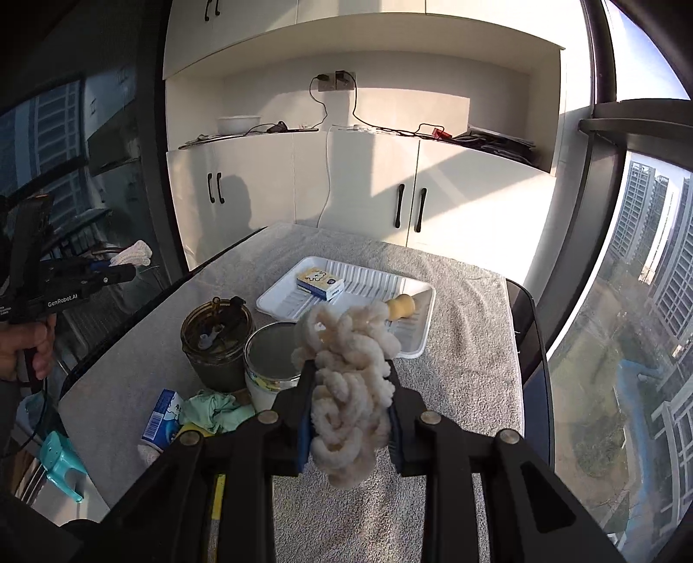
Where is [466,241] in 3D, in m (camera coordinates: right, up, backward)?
(0.337, 0.168, -0.685)

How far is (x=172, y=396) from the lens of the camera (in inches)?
9.66

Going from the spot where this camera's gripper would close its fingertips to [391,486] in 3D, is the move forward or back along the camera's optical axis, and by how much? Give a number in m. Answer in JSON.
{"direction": "forward", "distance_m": 0.102}

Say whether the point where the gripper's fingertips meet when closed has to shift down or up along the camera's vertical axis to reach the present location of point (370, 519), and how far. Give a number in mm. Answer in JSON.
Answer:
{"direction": "down", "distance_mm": 185}

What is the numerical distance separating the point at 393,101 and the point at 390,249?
703 mm

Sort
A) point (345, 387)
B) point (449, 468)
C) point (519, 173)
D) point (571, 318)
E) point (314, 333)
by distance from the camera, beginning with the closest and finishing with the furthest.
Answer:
1. point (449, 468)
2. point (345, 387)
3. point (314, 333)
4. point (519, 173)
5. point (571, 318)

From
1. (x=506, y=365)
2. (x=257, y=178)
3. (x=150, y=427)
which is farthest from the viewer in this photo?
(x=257, y=178)

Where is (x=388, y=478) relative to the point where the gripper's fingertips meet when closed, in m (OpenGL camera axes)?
(0.043, -0.156, -0.110)

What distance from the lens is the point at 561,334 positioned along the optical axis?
618mm

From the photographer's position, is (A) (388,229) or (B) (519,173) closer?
(B) (519,173)

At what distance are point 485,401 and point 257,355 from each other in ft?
1.00

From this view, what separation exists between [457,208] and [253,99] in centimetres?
117.1

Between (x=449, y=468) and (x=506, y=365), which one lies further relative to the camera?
(x=506, y=365)

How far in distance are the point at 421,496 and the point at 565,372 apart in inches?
32.01

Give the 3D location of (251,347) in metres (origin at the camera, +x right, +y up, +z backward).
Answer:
(-0.089, -0.043, -0.232)

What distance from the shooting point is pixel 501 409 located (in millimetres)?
304

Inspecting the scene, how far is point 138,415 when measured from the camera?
26.0cm

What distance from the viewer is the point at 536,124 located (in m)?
0.55

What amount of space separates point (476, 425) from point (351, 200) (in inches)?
26.54

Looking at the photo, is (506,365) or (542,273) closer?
(506,365)

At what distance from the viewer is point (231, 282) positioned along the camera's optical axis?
0.52 meters

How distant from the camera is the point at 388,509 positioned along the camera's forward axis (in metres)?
0.21

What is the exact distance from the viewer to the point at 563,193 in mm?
484

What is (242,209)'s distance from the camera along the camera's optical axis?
93.0cm

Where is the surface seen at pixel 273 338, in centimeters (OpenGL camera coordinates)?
(-7.0, -3.5, -24.3)

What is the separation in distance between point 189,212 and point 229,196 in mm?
322

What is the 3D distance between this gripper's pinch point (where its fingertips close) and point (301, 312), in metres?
0.34
